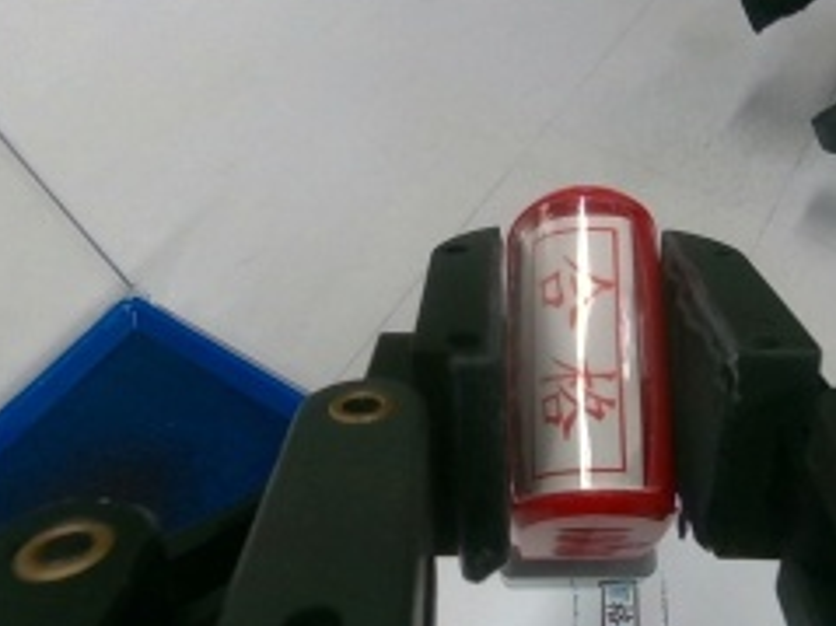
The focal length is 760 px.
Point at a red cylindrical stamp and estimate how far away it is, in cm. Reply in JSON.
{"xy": [585, 368], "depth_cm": 10.1}
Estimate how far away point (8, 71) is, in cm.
29.6
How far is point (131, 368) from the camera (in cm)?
21.2
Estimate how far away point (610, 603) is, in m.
0.20
